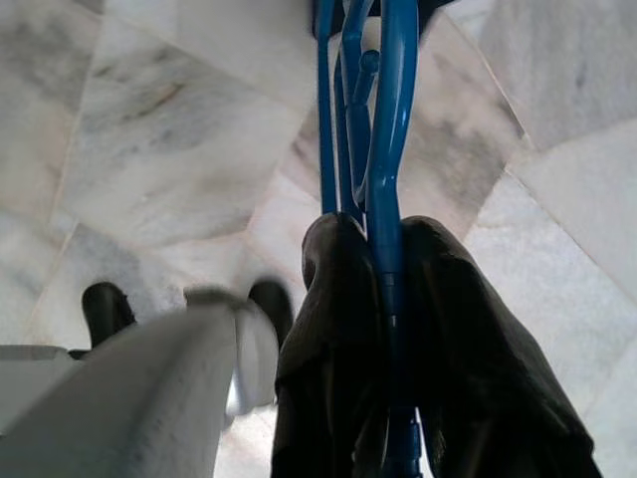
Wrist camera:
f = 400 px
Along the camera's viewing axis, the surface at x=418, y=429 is 7.4 cm out.
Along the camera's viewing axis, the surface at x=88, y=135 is 63.6 cm out.
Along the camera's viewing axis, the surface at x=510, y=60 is 65.2 cm out.
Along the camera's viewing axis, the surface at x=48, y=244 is 63.4 cm out.
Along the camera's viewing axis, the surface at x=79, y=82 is 63.7 cm out.
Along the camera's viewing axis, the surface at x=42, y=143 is 63.3 cm out.
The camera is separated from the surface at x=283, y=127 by 64.0 cm.
